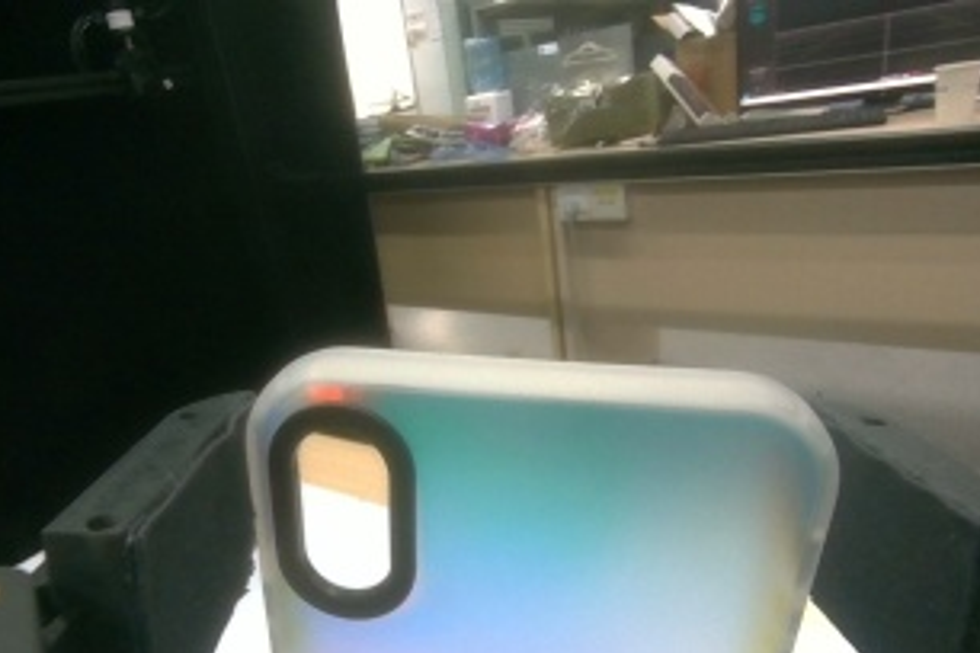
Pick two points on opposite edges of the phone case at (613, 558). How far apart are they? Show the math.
Actual span ≈ 6.6 cm
Edge pixels: (261, 558), (815, 558)
Span in the image = 815 - 261 = 554 px
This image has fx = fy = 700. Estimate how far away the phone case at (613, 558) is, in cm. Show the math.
Depth = focal length * actual span / span in the image = 700 * 6.6 / 554 = 8.3 cm
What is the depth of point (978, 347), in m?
1.335
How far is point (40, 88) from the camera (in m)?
1.165
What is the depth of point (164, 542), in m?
0.075
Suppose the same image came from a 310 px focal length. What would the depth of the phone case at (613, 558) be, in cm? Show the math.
Depth = focal length * actual span / span in the image = 310 * 6.6 / 554 = 3.7 cm
